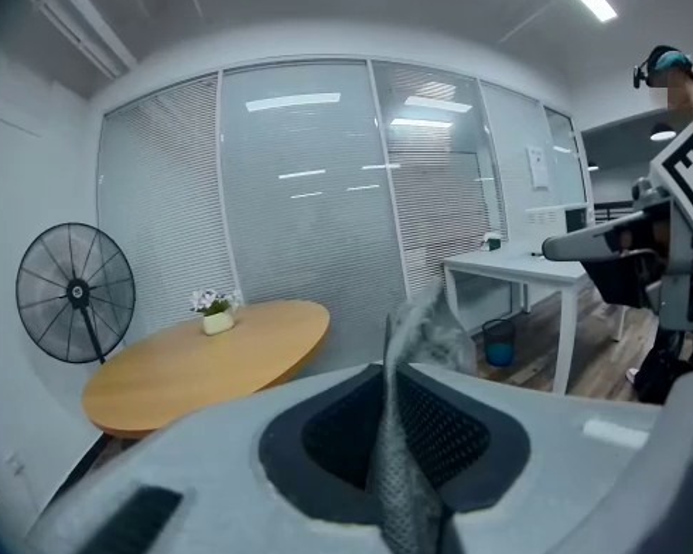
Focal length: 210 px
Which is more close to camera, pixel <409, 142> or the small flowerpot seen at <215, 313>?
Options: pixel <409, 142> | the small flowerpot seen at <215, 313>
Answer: the small flowerpot seen at <215, 313>
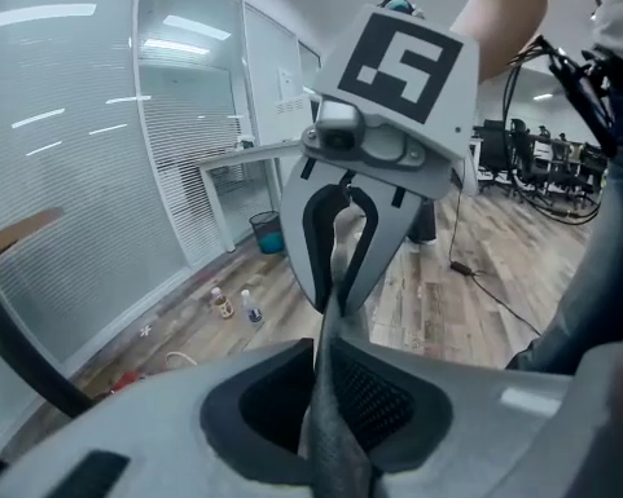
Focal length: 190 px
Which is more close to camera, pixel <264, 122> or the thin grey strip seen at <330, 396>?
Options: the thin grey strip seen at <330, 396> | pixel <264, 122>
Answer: the thin grey strip seen at <330, 396>
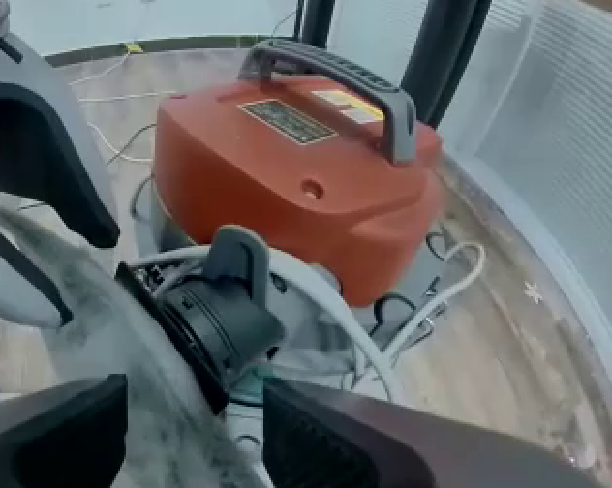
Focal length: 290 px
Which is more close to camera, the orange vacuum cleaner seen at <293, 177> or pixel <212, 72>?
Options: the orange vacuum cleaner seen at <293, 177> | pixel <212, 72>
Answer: the orange vacuum cleaner seen at <293, 177>
